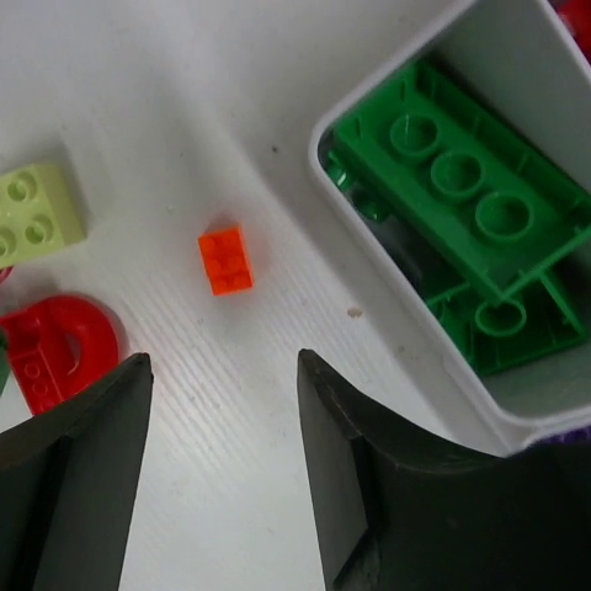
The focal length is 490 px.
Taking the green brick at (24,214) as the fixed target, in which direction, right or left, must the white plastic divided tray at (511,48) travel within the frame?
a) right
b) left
b)
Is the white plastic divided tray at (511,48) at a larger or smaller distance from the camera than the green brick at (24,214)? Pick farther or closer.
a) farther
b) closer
b)
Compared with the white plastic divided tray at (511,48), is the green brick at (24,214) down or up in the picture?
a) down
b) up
a)
